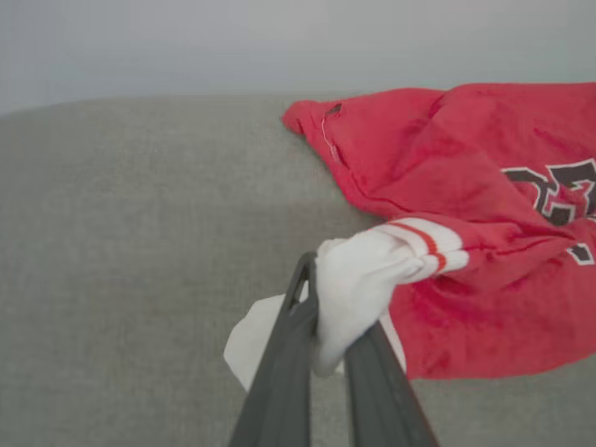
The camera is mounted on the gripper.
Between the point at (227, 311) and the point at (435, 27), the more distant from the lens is the point at (435, 27).
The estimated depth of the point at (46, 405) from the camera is 18.6 centimeters.
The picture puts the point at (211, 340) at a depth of 19.5 centimeters.
